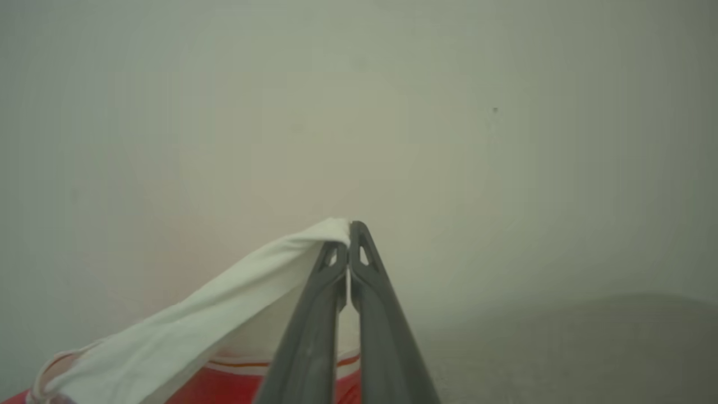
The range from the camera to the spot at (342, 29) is 322 mm.
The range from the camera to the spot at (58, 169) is 362 mm.
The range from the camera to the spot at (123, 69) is 333 mm.
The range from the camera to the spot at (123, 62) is 331 mm.
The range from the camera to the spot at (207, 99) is 340 mm.
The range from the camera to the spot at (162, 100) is 339 mm.
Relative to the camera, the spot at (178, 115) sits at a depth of 344 mm.
